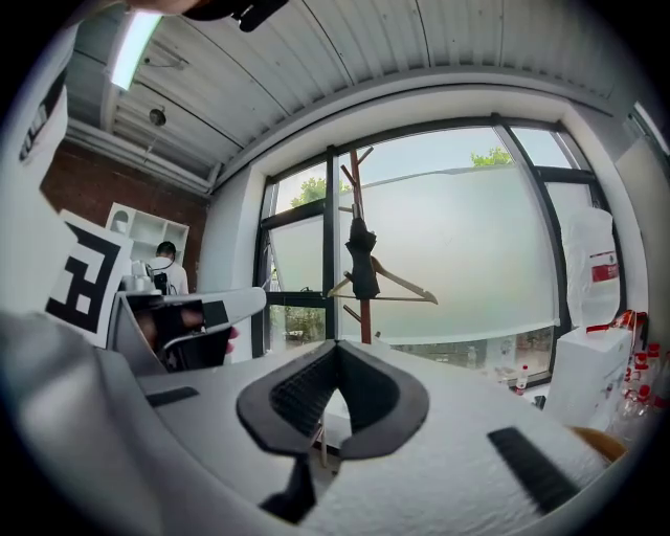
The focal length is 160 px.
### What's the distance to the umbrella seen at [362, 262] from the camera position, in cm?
Somewhere near 44.5 cm.

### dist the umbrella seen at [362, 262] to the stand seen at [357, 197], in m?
Looks like 0.264 m.

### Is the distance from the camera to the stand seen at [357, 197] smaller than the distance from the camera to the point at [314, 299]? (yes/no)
yes

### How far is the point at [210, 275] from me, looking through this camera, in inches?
I'd estimate 61.3 in.

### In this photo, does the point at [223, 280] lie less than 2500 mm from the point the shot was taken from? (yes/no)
yes

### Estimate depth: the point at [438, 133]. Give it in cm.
Close to 101.1 cm.

